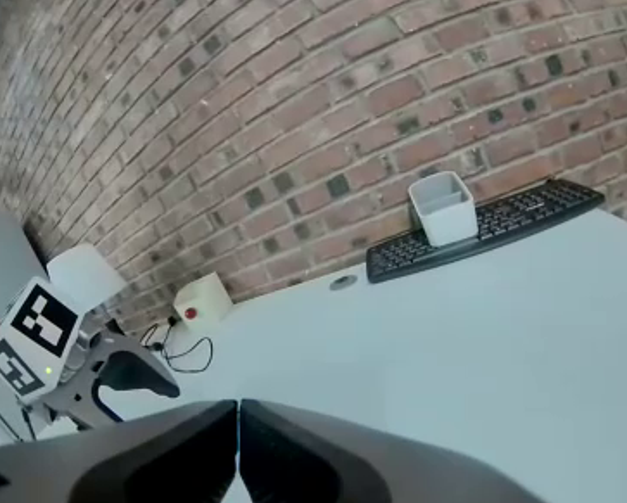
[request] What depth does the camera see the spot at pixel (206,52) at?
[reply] The spot at pixel (206,52) sits about 48.6 centimetres away.
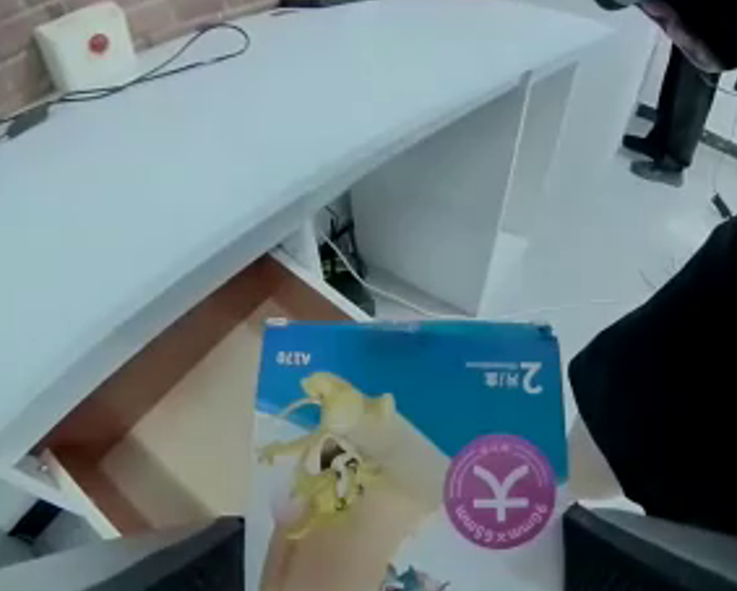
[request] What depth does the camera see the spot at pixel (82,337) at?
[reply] The spot at pixel (82,337) sits about 17.8 centimetres away.
